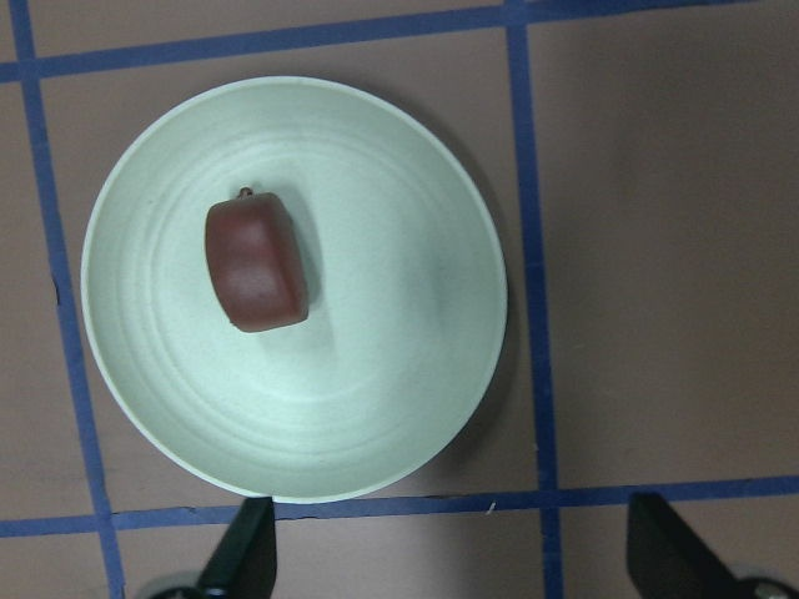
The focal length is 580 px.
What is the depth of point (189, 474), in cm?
31.0
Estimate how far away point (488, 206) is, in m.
0.281
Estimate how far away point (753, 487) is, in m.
0.293
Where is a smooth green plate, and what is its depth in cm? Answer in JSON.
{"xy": [322, 408], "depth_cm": 29.7}
